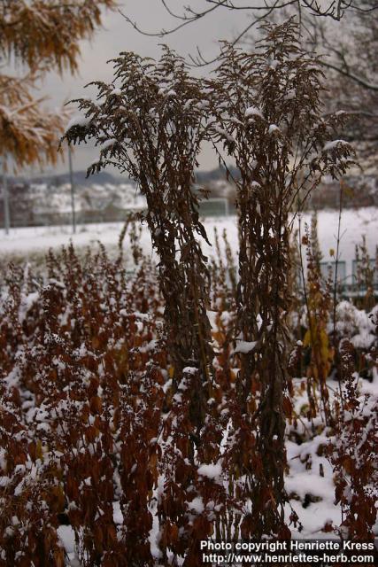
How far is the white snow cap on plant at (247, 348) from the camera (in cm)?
224.8
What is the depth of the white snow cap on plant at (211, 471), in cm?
198.8
